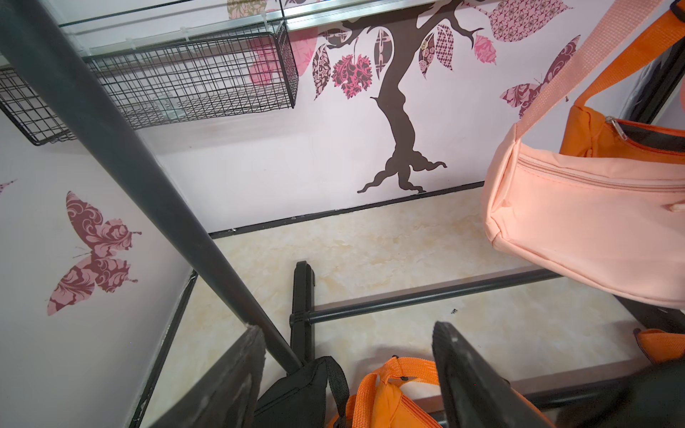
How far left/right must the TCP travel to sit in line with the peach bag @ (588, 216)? 9.5 in to the right.
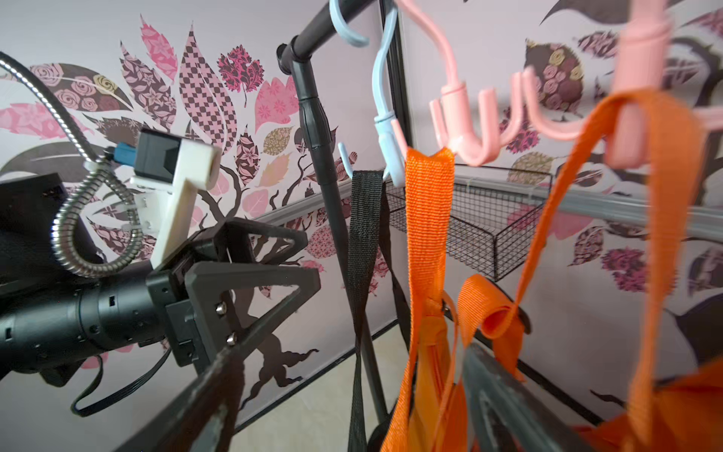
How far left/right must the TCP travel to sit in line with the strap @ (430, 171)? 1.5 in to the right.
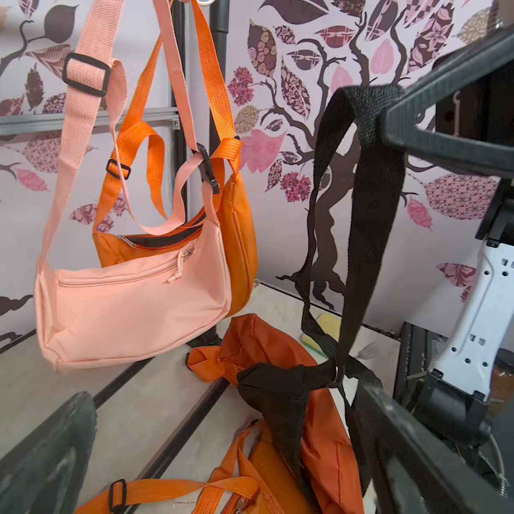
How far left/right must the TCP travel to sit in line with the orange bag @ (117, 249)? 6.2 in to the left.
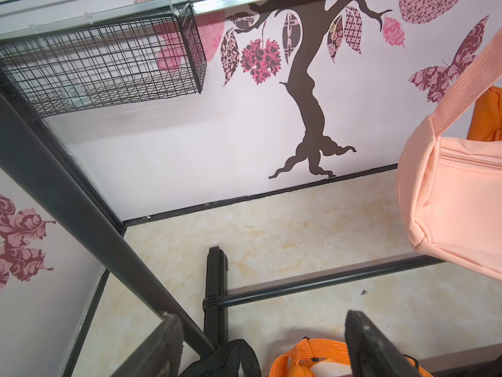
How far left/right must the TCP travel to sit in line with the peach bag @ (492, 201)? 9.2 in to the right.
